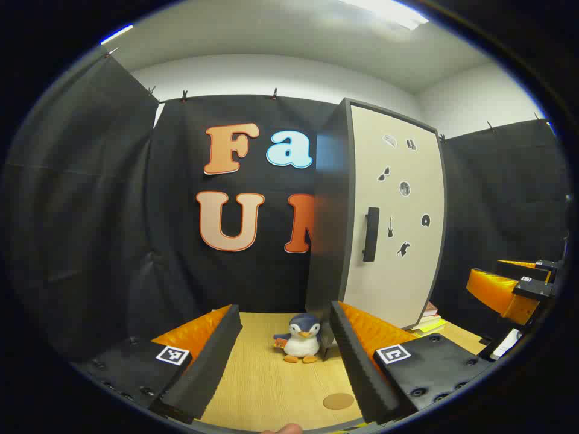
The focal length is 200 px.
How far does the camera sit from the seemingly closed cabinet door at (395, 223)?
17.9 in
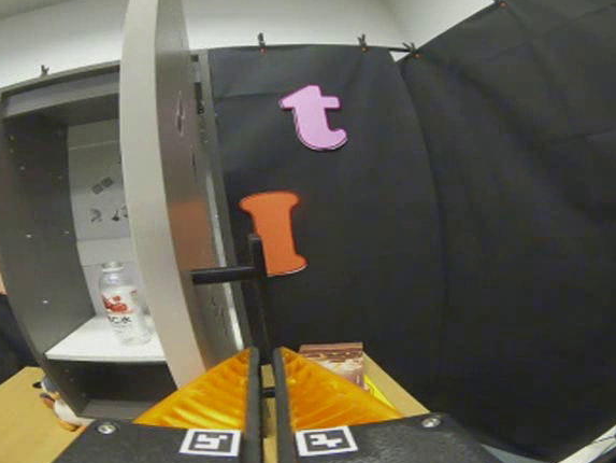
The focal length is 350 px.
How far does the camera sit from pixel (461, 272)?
40.7 in
